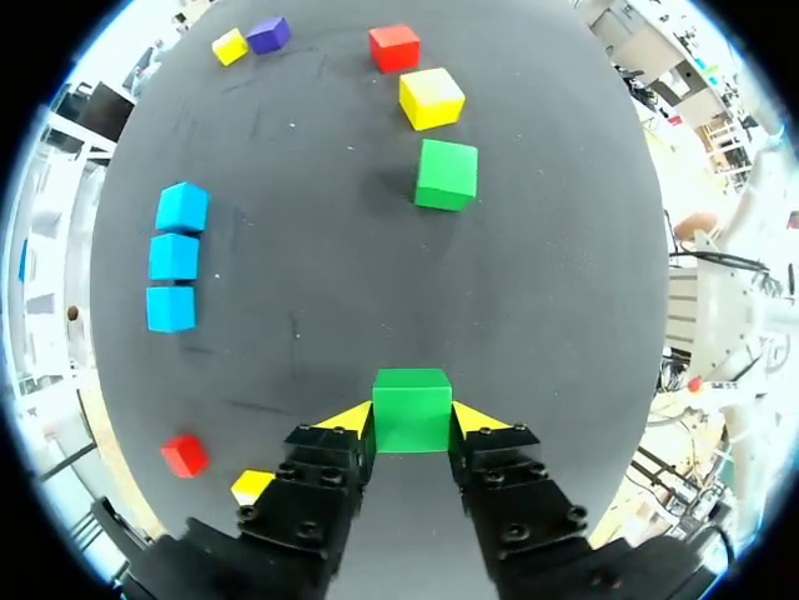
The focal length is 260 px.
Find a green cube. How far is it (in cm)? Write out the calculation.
Position in the image: (412, 399)
Edge pixels: (373, 411), (450, 411)
Size in pixels = 450 - 373 = 77 px
Physical size ~ 3.0 cm
Depth = focal length * physical size / size in pixels = 260 * 3.0 / 77 = 10.1 cm
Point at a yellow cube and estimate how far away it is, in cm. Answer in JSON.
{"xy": [431, 96], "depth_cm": 11.7}
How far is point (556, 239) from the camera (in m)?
0.158
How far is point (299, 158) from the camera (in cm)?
14.5
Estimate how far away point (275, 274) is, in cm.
15.0
